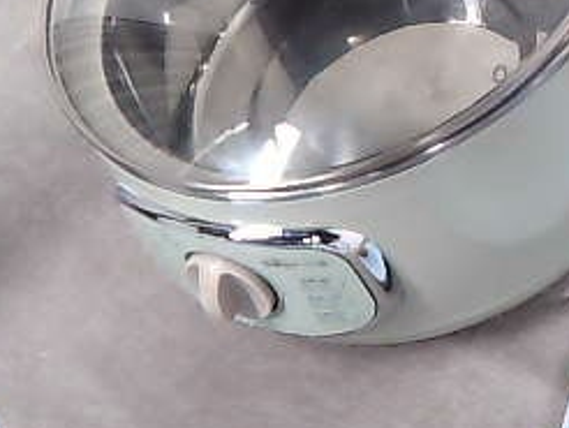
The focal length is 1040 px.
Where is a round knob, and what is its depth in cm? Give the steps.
Pixel: (234, 290)
Edge pixels: (185, 274), (273, 309)
Size in the image = sqrt((273 - 185)^2 + (309 - 274)^2) = 95 px
True size: about 4.0 cm
Distance = focal length * true size / size in the image = 1040 * 4.0 / 95 = 43.8 cm
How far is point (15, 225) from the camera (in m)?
0.59
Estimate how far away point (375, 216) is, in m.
0.37
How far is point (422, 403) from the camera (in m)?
0.45
